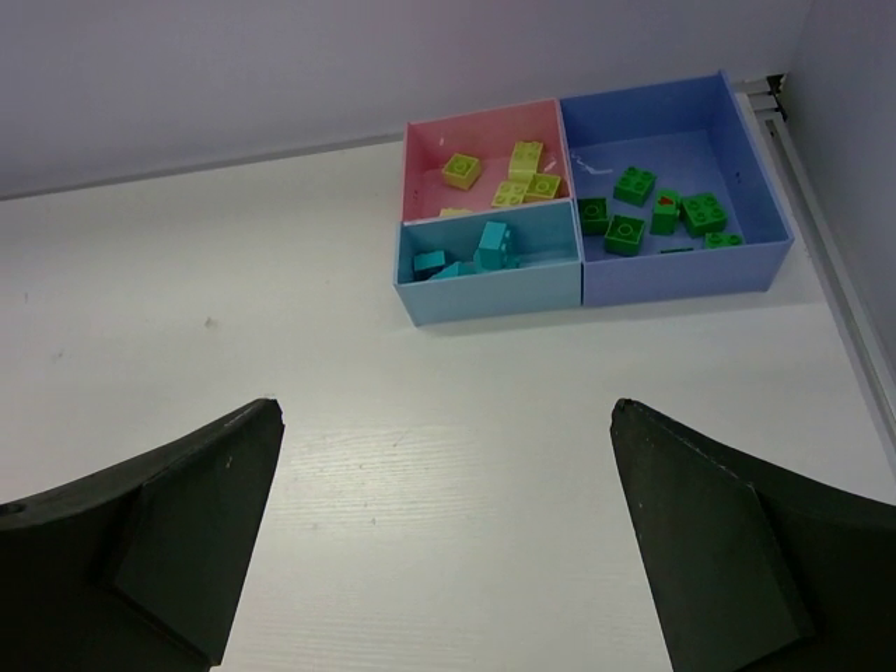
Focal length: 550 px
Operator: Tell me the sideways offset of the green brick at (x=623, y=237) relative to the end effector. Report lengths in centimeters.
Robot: The horizontal offset in the image from the tool tip to the green brick at (x=623, y=237) is 17.1 centimeters to the right.
